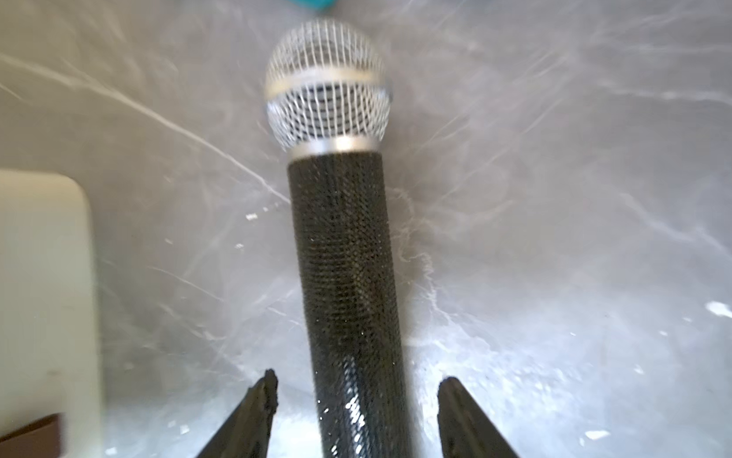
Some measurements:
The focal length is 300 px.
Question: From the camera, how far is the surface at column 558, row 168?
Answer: roughly 0.127 meters

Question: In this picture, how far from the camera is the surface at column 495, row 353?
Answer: roughly 0.136 meters

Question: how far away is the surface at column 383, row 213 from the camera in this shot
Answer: roughly 0.114 meters

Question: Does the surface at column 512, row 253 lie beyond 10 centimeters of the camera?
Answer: yes

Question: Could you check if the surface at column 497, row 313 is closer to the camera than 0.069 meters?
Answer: no

